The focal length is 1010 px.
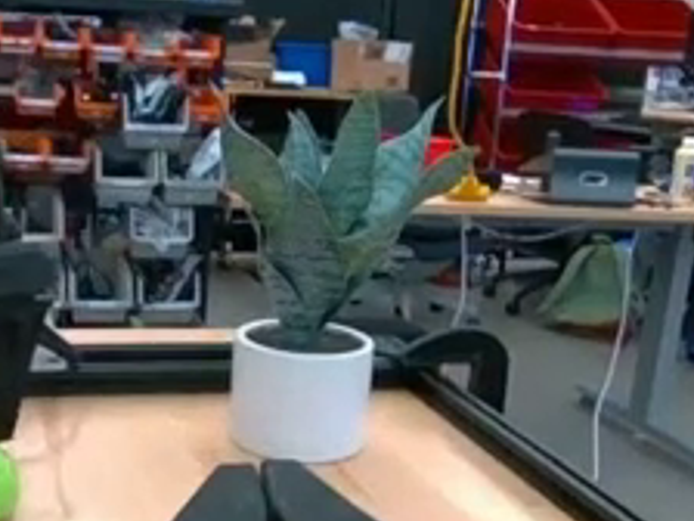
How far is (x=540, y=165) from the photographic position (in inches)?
108.91

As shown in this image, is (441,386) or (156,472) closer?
(156,472)

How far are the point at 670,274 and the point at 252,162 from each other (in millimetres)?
2731

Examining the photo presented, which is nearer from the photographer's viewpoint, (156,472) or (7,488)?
(7,488)

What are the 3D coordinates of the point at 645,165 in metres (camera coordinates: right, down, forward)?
(0.804, -0.256, 3.012)

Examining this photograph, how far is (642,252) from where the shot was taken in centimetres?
342.3

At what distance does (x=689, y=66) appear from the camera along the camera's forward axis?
425.2cm

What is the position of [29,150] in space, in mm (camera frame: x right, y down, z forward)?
(-680, -238, 2081)

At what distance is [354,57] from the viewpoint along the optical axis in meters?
3.824

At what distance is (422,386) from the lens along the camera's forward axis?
82.2 centimetres

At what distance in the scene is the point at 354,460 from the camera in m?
0.661

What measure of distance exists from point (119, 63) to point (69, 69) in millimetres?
107

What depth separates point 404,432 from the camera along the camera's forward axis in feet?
2.377

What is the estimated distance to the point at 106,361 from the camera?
766 millimetres

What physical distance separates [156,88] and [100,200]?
262 mm

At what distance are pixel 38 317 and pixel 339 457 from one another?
10.41 inches

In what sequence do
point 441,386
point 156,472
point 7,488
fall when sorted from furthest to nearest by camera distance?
1. point 441,386
2. point 156,472
3. point 7,488

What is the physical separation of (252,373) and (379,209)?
133 mm

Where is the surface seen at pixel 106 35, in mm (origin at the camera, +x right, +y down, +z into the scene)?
(-511, -475, 2095)

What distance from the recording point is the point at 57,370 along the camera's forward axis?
28.78 inches

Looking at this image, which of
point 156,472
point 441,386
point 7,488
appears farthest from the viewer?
point 441,386

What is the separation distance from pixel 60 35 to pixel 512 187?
122.9 cm
